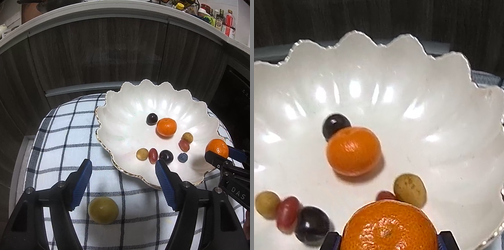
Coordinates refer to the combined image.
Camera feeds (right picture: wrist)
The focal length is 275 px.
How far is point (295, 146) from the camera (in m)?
0.27
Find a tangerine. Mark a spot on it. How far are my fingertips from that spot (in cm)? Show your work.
Where the fingertips would meet: pixel (390, 241), depth ≈ 12.9 cm
Tangerine: pixel (353, 152), depth ≈ 21.9 cm
Forward = object depth − fingertip depth = 21.9 − 12.9 = 9.0 cm
Right of the fingertips ≈ -3.0 cm
Down from the fingertips ≈ -4.8 cm
Straight-line distance = √(forward² + right² + down²) = √(9.0² + (-3.0)² + (-4.8)²) = 10.6 cm
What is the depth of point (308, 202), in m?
0.23
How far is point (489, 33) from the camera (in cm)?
46.2
